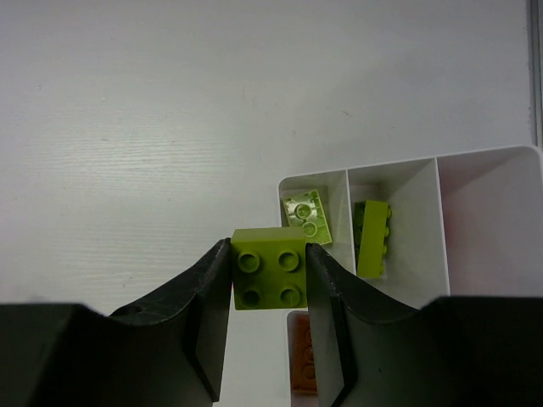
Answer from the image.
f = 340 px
How far away from the viewer does point (x=300, y=265) sit? Roughly is fine. Say it as you would aloud.
five inches
Which of the two, point (x=484, y=242) or point (x=290, y=235), is further from the camera?
point (x=484, y=242)
I want to know how far point (x=237, y=195) is from the camera. Roughly is fine. Say it as you would aloud.
twelve inches
Depth to point (x=294, y=114), please. Roughly is fine. Say it as you would aloud.
thirteen inches
How far back from the lens is point (x=89, y=182)? Roughly is fine. Say it as you would aloud.
twelve inches
Say how far point (x=290, y=235) is from point (x=294, y=114). Roughly is fine. Say it as you would aloud.
eight inches
How far do you reckon point (x=300, y=265) is from point (x=89, y=182)? Roughly is fine. Say it as you would aloud.
ten inches
